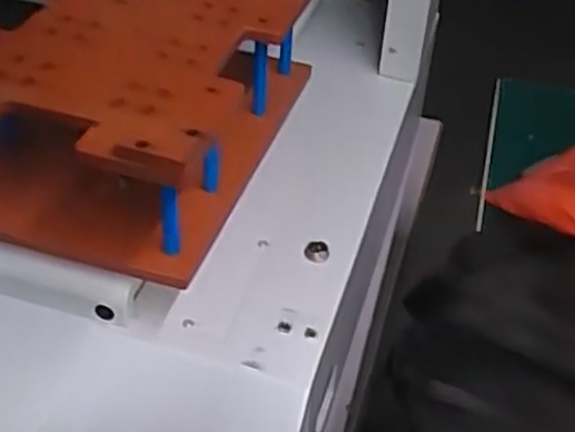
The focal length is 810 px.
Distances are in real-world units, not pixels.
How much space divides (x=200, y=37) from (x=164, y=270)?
163 mm

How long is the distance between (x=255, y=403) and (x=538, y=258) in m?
0.20

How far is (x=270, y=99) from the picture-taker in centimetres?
63.7

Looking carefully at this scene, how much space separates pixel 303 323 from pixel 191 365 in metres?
0.08

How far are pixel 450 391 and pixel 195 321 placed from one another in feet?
0.56

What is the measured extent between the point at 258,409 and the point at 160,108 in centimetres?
19.1

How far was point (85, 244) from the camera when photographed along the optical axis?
1.694ft

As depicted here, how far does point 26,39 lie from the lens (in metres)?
0.53

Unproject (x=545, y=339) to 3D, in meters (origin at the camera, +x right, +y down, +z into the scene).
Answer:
(0.148, 0.071, 0.463)

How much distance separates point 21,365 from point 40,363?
1.2cm

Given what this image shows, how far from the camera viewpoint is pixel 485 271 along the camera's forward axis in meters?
0.52

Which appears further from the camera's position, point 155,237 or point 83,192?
point 83,192

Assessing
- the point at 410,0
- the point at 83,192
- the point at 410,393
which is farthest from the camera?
the point at 410,0

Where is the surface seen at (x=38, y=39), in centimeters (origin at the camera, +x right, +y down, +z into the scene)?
(-16.3, -11.6, 53.5)

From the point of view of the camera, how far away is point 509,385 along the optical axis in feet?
1.50

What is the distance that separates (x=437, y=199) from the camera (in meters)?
1.09

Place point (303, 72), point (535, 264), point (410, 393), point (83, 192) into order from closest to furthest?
point (410, 393) → point (535, 264) → point (83, 192) → point (303, 72)

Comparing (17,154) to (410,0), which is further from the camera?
(410,0)

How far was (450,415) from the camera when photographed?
44.8cm

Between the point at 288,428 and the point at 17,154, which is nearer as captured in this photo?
the point at 288,428

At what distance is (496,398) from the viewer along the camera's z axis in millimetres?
455

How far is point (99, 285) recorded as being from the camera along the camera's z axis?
0.51 m

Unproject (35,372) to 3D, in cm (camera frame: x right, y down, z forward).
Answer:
(-16.1, 9.9, 53.1)
